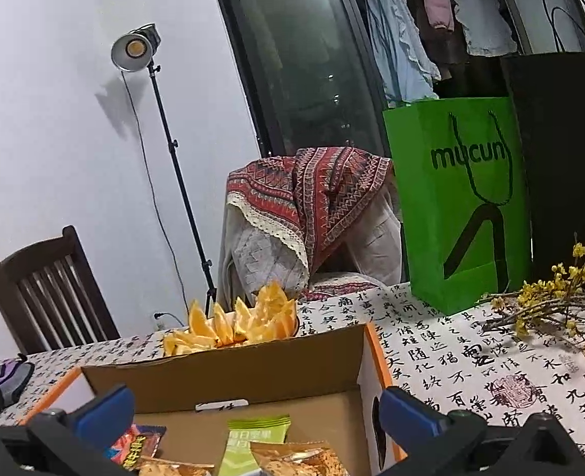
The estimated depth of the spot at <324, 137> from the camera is 195.3 cm.
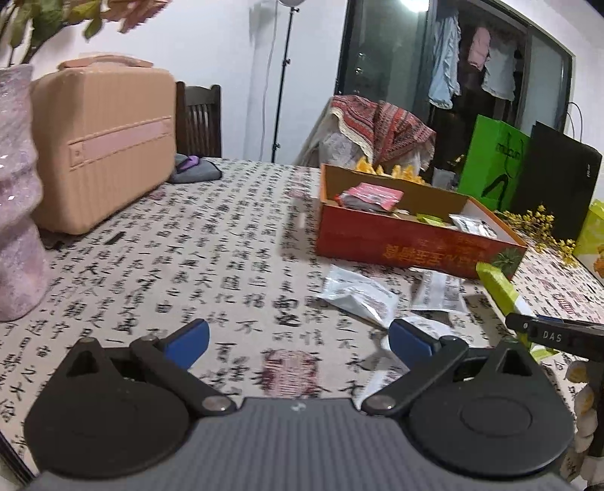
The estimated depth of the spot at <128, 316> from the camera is 22.3 cm.
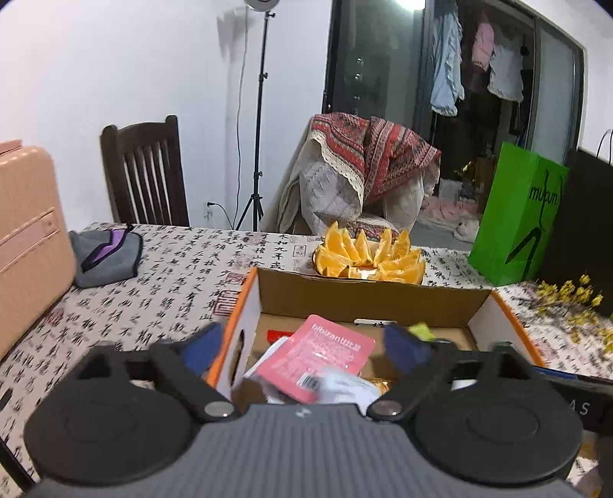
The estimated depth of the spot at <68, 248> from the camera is 32.6 cm.
